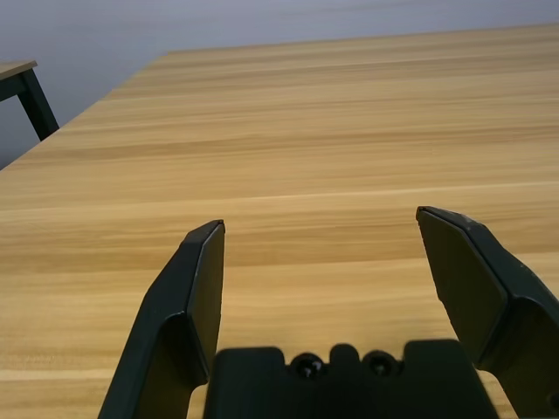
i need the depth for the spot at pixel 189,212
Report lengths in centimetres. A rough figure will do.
27
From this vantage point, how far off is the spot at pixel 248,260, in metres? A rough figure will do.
0.22
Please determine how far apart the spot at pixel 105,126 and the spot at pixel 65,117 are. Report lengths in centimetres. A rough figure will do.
69
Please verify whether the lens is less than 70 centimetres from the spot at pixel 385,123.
yes
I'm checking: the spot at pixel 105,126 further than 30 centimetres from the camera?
yes
